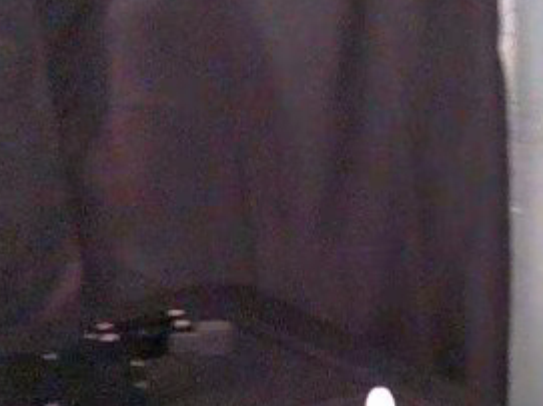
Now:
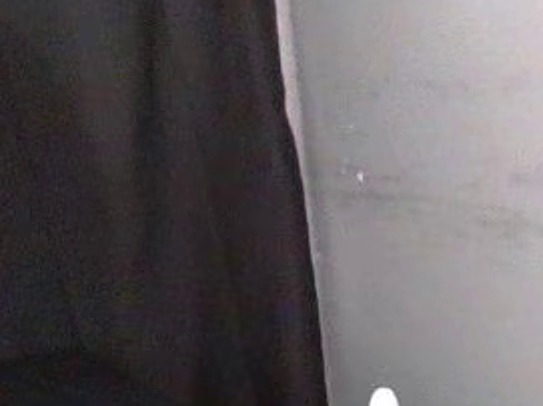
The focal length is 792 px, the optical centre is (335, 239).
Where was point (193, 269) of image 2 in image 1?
[380, 210]
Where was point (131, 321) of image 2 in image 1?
[310, 261]
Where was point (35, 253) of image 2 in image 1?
[221, 177]
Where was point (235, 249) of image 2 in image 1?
[428, 192]
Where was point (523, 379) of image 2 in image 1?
out of view
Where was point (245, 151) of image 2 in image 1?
[451, 85]
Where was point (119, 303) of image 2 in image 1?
[300, 240]
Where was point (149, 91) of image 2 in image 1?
[355, 11]
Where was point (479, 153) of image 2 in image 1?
out of view
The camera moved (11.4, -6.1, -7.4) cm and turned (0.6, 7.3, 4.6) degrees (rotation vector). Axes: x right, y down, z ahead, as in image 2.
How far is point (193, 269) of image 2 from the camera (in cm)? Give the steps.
Match in image 1: (380, 210)
Lens distortion: small
With the camera's turn undone = (380, 210) rotated by (-0.6, -7.3, -4.6) degrees = (277, 219)
Parallax in x = 277 - 193 = 84 px
Pixels from centre = 277 - 335 = -58 px
Depth = (focal length * move right - pixels from centre * move ahead) / parallax = (792 * 11.4 - (-58) * (-7.4)) / 84 = (9028.8 - 429.2) / 84 = 8599.6 / 84 = 102.4 cm
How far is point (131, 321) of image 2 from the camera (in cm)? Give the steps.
Match in image 1: (310, 261)
Lens distortion: small
With the camera's turn undone = (310, 261) rotated by (-0.6, -7.3, -4.6) degrees = (210, 276)
Parallax in x = 210 - 131 = 79 px
Pixels from centre = 210 - 335 = -125 px
Depth = (focal length * move right - pixels from centre * move ahead) / parallax = (792 * 11.4 - (-125) * (-7.4)) / 79 = (9028.8 - 925) / 79 = 8103.8 / 79 = 102.6 cm
